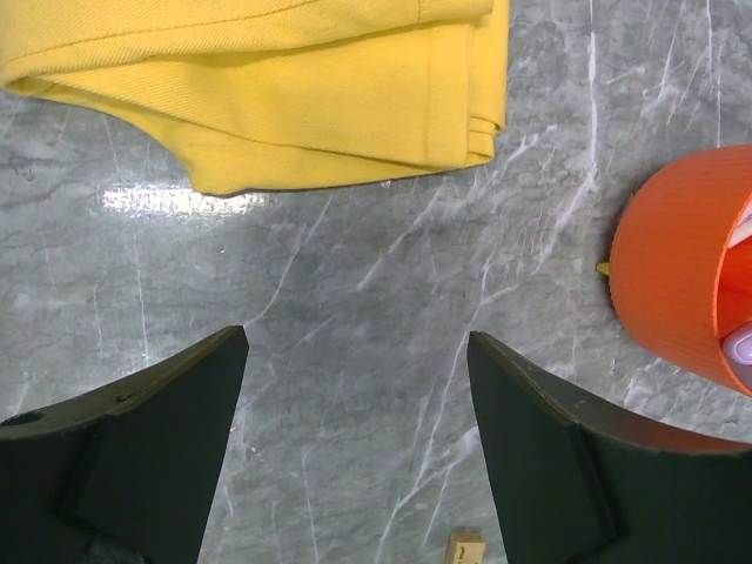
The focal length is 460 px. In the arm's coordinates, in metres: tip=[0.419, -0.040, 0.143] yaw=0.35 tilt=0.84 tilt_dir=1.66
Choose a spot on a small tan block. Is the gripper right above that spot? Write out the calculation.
Small tan block: at (474, 546)
Going straight down, the gripper lands at: (307, 297)
Gap right in the image ≈ 0.111 m
Gap up in the image ≈ -0.171 m
Image right, in the arm's axes = (cos(yaw), sin(yaw)) = (cos(0.35), sin(0.35)) = (0.939, 0.343)
Image up, in the arm's axes = (-sin(yaw), cos(yaw)) = (-0.343, 0.939)
Move = gap right × image right + gap up × image up = 0.111 × (0.939, 0.343) + (-0.171) × (-0.343, 0.939) = (0.163, -0.122) m
Target = tip + move = (0.419, -0.040) + (0.163, -0.122) = (0.582, -0.162) m
Distance to move = √(0.163² + (-0.122)²) = 0.204 m
Lined up (within 0.02 m)? 0.204 ≥ 0.02, so no
